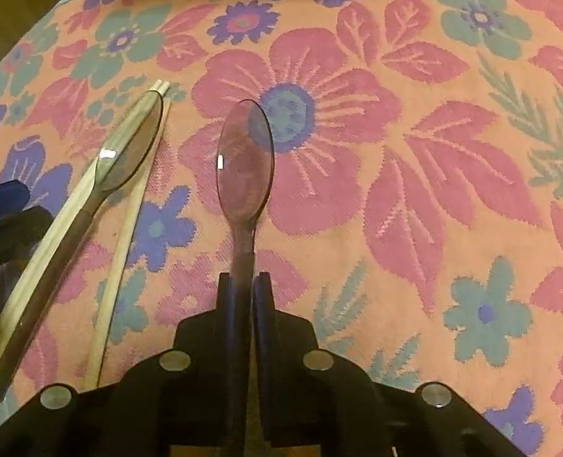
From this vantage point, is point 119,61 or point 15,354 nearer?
point 15,354

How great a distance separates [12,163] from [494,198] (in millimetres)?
254

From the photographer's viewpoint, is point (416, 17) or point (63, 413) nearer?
point (63, 413)

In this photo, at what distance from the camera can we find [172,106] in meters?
0.178

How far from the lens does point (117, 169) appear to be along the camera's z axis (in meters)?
0.161

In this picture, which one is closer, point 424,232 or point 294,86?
point 424,232

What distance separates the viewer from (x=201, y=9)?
0.682 ft

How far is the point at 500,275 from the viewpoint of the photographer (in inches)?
4.83

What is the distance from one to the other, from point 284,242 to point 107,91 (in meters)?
0.141

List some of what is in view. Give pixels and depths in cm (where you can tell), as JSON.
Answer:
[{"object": "floral table", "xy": [463, 164], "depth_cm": 14.1}, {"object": "clear plastic spoon", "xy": [245, 159]}]

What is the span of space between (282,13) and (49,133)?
0.155m

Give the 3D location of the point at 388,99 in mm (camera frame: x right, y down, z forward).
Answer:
(49, -56, 159)

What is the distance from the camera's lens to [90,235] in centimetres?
15.7

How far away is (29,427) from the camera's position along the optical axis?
0.178 ft

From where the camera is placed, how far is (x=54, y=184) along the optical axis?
0.173 meters

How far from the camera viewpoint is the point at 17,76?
223 millimetres

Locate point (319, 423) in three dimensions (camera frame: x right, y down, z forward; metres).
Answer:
(0.008, 0.040, 0.070)

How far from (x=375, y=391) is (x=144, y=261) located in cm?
10.8
